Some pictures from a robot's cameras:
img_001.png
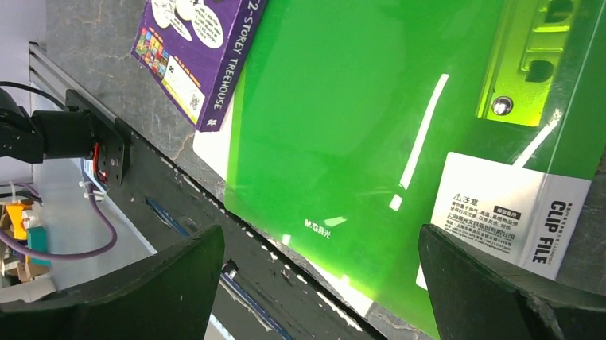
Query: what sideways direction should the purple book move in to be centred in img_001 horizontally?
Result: right
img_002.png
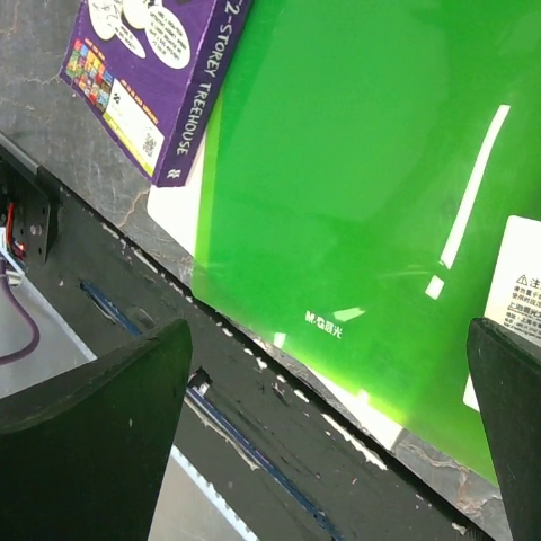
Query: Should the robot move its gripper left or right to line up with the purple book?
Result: left
